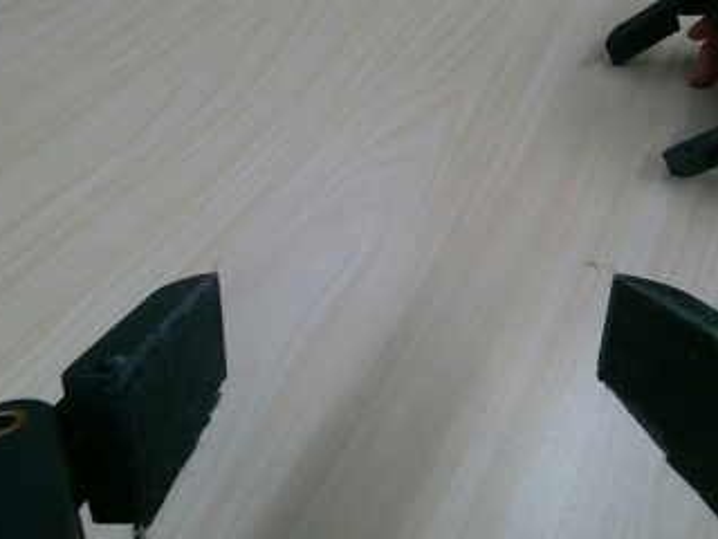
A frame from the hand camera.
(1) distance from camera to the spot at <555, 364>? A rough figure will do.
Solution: 21 centimetres
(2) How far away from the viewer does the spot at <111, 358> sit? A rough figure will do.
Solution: 7 centimetres
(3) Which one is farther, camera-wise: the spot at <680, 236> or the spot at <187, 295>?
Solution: the spot at <680, 236>
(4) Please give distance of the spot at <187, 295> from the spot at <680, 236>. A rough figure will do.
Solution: 25 centimetres
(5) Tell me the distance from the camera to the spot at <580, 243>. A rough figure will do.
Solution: 24 centimetres
